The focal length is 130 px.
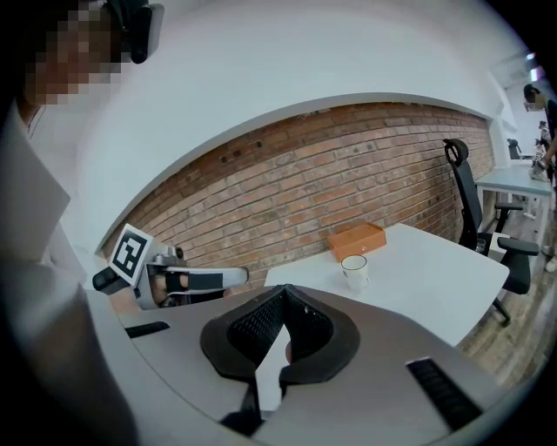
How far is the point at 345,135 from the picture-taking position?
552 millimetres

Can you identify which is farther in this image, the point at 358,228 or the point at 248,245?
the point at 248,245

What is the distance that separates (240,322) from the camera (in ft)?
0.195

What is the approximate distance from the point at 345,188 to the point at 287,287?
0.631 meters

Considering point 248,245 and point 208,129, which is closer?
point 208,129

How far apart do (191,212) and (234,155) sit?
41.3 cm

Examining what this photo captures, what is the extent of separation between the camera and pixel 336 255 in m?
0.533

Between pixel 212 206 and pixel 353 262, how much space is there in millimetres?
706

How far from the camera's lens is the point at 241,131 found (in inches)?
19.43

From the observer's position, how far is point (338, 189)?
611 millimetres

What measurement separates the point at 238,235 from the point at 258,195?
0.241m

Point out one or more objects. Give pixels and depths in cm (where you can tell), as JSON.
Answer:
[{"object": "black office chair", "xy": [466, 192]}, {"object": "cup", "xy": [354, 272], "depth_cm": 35.5}]

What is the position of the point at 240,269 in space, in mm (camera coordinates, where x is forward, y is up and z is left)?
(167, -64, 59)

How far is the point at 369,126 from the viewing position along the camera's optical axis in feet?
1.738

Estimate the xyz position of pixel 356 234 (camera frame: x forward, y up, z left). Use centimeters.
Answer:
(57.6, -6.1, -34.0)

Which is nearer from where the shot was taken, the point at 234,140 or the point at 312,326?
the point at 312,326

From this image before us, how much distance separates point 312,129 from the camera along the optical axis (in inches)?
21.84

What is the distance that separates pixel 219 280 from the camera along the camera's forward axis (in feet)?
0.475
